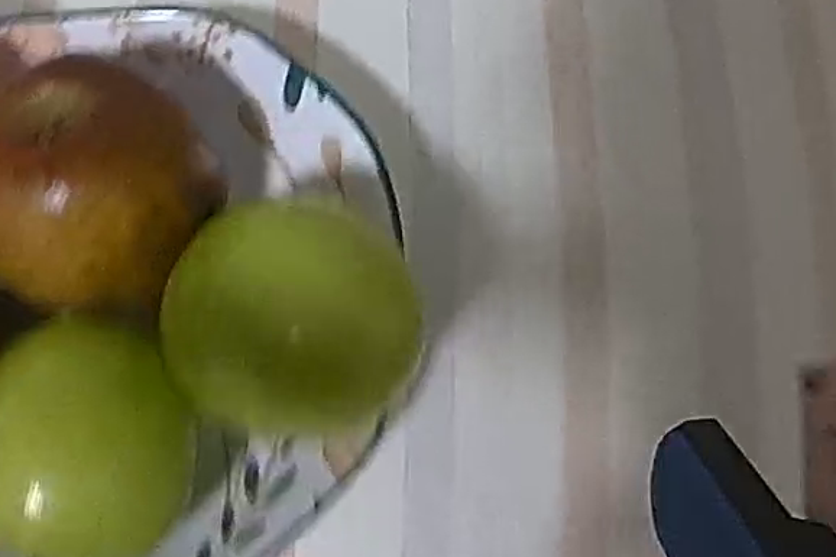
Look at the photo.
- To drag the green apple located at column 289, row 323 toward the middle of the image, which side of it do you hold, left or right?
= right
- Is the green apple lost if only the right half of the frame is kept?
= yes
